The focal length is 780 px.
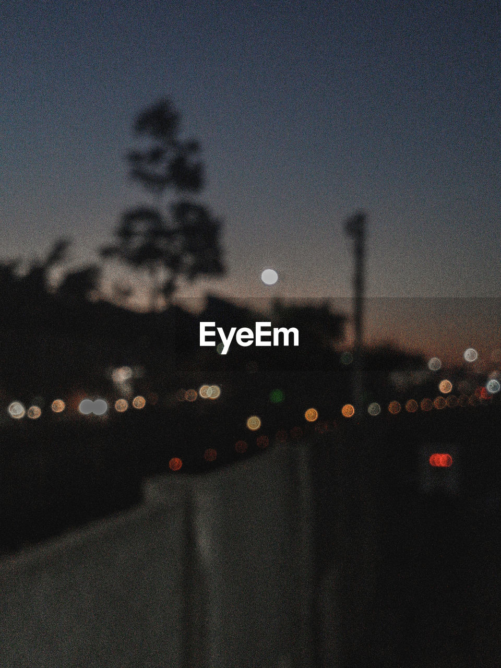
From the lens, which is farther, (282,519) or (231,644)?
(282,519)

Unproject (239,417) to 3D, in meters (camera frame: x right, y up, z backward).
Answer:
(-0.46, -3.59, -33.50)

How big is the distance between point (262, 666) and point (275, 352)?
42873mm

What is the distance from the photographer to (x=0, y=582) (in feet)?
6.29

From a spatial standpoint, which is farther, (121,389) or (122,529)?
(121,389)

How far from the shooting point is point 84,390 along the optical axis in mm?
36156

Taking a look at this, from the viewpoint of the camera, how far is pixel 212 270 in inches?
1549

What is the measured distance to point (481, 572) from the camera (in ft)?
24.6

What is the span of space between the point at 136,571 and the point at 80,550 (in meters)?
0.34

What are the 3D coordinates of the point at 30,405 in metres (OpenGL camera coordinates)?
(-9.73, -3.17, -34.25)

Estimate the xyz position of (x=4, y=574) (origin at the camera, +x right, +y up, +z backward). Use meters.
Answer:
(-0.61, -0.60, -1.94)

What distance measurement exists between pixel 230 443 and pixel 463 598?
795 inches

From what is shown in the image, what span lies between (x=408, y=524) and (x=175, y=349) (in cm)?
3437

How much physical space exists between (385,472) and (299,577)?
10.6ft

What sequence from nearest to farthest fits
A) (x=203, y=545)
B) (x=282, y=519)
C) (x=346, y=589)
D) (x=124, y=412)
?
1. (x=203, y=545)
2. (x=282, y=519)
3. (x=346, y=589)
4. (x=124, y=412)

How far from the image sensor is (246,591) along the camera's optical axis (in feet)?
10.8

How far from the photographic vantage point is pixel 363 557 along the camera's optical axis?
567 cm

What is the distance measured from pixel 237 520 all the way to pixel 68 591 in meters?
1.27

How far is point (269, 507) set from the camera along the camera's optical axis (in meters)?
3.80

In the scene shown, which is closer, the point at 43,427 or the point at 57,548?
the point at 57,548

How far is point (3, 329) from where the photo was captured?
32.5 metres

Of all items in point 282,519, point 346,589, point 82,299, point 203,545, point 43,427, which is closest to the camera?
point 203,545

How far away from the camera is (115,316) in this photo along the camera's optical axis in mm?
37875
